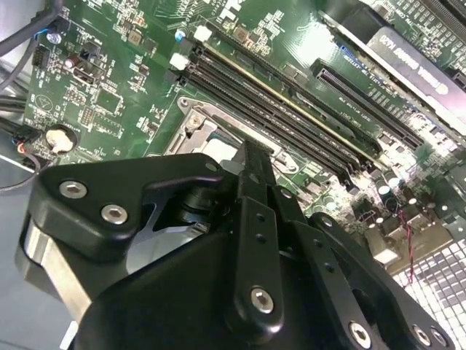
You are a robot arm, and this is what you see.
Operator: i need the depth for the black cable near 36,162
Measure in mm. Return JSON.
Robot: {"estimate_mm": 224}
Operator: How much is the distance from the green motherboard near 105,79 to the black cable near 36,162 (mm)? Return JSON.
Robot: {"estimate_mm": 93}
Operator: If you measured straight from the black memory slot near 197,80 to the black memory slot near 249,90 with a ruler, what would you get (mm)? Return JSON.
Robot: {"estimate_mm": 34}
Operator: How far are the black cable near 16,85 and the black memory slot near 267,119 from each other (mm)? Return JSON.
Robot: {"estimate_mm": 189}
